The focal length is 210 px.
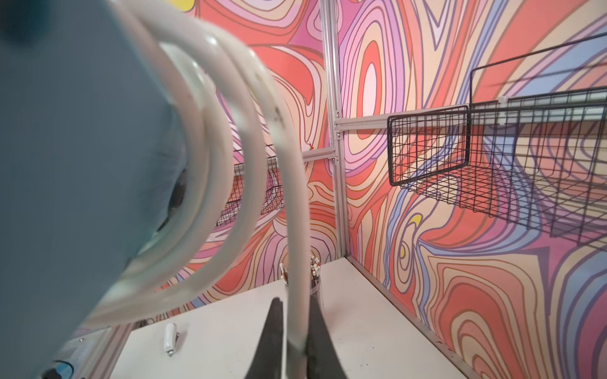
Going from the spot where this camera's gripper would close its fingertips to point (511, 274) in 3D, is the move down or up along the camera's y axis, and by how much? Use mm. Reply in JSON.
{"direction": "down", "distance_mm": 80}

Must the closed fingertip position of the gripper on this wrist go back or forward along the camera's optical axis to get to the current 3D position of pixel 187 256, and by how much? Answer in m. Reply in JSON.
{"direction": "back", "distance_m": 0.025}

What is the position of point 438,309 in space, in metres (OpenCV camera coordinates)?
(0.332, 0.258, 0.485)

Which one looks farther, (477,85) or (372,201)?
(372,201)

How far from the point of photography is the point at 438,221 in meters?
0.46

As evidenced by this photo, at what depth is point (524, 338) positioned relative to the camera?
34.2 centimetres

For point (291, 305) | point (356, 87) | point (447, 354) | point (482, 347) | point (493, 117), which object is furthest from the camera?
point (356, 87)

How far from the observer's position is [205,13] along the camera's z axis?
56.7 centimetres

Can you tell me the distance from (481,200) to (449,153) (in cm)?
9.6

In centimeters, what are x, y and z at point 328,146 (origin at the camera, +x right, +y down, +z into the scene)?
(12.4, -14.1, 75.0)

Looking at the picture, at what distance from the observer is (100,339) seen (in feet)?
1.92

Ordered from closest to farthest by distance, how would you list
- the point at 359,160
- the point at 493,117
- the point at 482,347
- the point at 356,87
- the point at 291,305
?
the point at 291,305
the point at 493,117
the point at 482,347
the point at 356,87
the point at 359,160

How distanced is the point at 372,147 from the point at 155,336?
30.39 inches

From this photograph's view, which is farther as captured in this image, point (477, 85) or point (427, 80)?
point (427, 80)

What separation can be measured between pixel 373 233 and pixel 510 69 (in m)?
0.47

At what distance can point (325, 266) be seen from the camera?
0.75 m

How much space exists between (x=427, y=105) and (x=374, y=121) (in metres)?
0.12

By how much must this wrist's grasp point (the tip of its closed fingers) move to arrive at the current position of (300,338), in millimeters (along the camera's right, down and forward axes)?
(2, -4, -25)

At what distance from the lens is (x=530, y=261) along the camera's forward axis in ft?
1.06

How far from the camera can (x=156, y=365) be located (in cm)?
49.9

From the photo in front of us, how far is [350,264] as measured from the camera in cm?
74.8

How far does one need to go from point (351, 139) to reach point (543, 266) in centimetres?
49.3

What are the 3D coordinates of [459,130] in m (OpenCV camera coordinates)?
(0.302, -0.100, 0.385)

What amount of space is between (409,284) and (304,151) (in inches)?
18.74

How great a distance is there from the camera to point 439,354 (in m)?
0.44

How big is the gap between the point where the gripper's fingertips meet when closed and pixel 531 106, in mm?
358

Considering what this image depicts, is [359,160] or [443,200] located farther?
[359,160]
